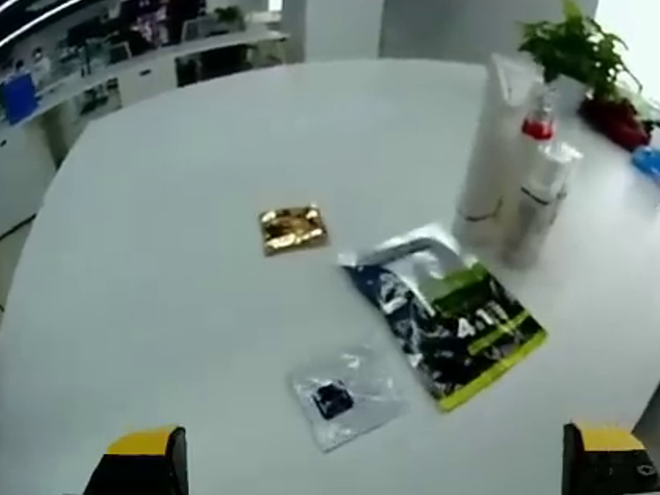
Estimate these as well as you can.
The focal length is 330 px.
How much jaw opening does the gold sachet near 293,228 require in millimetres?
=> I'd say 63 mm.
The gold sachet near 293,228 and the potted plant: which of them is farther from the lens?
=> The potted plant.
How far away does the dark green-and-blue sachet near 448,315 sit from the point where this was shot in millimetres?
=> It's 258 mm away.
